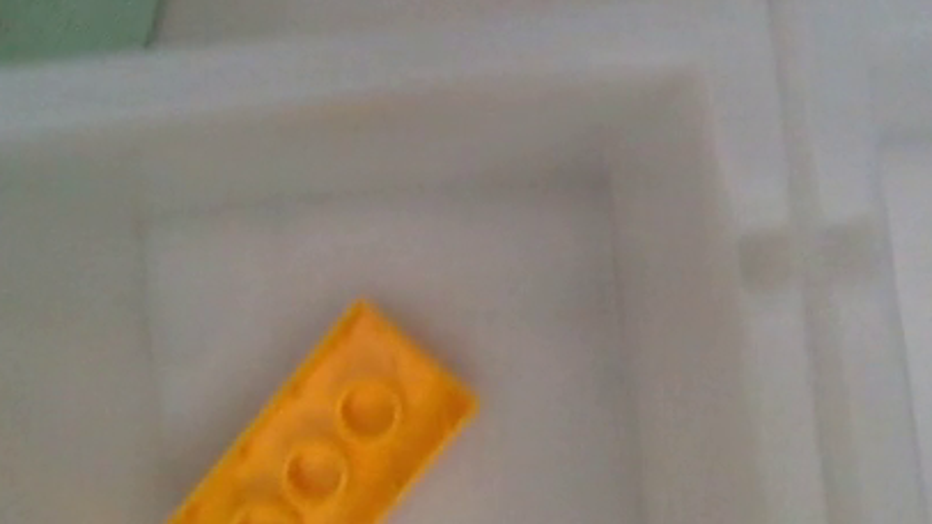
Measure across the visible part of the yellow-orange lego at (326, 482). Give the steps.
Real span ≈ 3.1 cm
Endpoints: (255, 422), (374, 523)
Span in the image = sqrt((374 - 255)^2 + (523 - 422)^2) = 156 px
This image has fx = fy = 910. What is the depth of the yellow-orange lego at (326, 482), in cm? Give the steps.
Depth = focal length * real span / span in the image = 910 * 3.1 / 156 = 18.1 cm
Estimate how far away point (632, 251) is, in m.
0.17
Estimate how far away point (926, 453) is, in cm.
18.1
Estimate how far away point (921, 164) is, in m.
0.18
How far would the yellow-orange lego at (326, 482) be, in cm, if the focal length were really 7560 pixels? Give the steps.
Depth = focal length * real span / span in the image = 7560 * 3.1 / 156 = 150.2 cm
